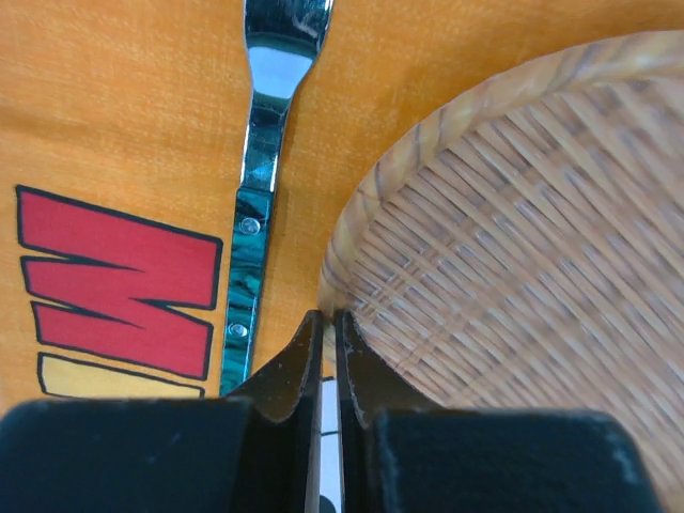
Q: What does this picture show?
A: A dark two-fingered gripper is over the edge of a round woven tray, with a teal-handled metal utensil lying beside it on a printed orange cloth.
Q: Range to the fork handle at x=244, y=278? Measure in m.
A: 0.15
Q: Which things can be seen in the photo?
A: A woven tray, a metal utensil with a teal handle, a printed orange cloth and a dark gripper.
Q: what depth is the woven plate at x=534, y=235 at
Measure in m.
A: 0.14
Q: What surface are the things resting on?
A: An orange printed cloth
